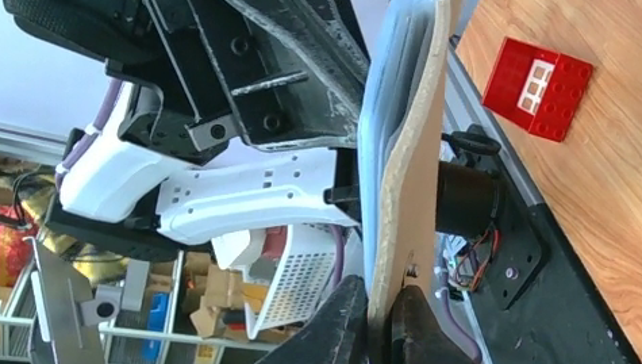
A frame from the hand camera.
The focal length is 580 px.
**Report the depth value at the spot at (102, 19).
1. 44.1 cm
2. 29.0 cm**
2. 29.0 cm

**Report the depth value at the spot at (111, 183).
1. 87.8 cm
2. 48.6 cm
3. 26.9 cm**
2. 48.6 cm

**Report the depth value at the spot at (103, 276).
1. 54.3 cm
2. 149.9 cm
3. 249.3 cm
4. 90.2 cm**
4. 90.2 cm

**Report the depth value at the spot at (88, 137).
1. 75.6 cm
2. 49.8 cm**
2. 49.8 cm

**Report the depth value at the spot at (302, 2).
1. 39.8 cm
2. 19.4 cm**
2. 19.4 cm

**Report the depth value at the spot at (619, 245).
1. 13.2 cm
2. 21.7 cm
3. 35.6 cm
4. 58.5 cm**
3. 35.6 cm

